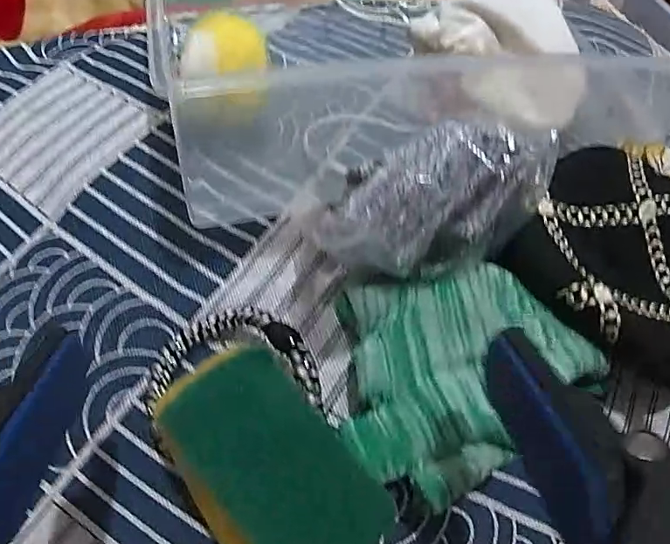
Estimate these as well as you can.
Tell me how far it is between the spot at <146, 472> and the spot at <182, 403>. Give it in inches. Approx. 2.0 inches.
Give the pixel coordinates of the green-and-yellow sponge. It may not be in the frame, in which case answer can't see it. <278, 480>
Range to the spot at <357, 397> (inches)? Approx. 6.9 inches.
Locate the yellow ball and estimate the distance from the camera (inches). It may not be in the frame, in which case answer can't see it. <225, 52>, 7.4 inches
